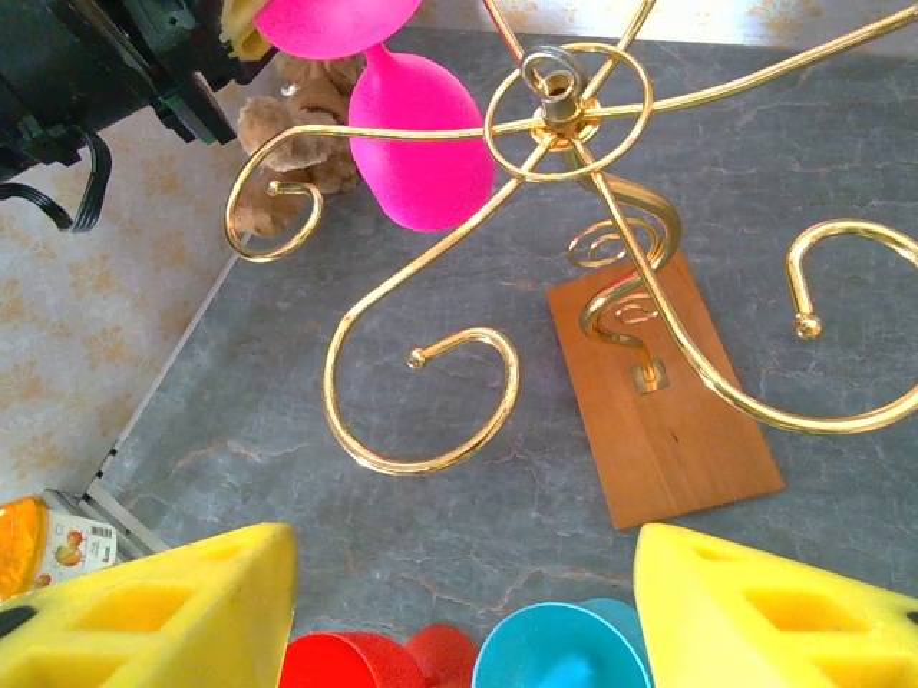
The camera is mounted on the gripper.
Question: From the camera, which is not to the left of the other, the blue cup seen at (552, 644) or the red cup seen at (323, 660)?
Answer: the blue cup

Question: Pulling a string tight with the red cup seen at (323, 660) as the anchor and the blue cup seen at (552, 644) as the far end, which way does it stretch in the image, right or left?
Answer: right

